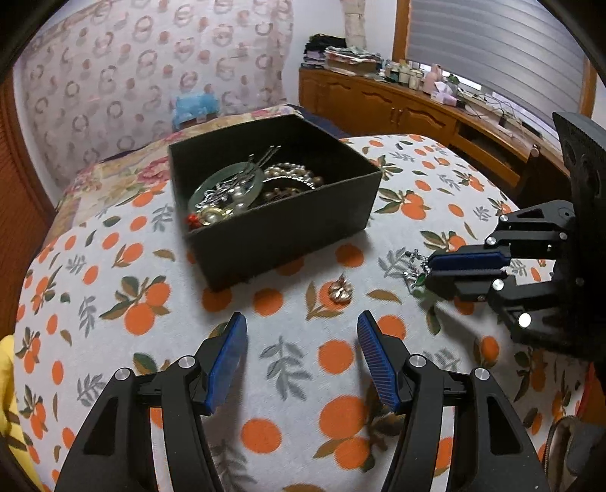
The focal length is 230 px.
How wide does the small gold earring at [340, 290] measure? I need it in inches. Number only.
0.6
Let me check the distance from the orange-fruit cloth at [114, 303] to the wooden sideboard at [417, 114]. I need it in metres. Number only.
1.493
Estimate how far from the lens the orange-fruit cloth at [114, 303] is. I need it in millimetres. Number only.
132
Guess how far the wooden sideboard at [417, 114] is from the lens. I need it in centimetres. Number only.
104.1
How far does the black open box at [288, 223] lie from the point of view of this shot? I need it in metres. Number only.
0.131
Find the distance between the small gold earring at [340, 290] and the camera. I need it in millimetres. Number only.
147
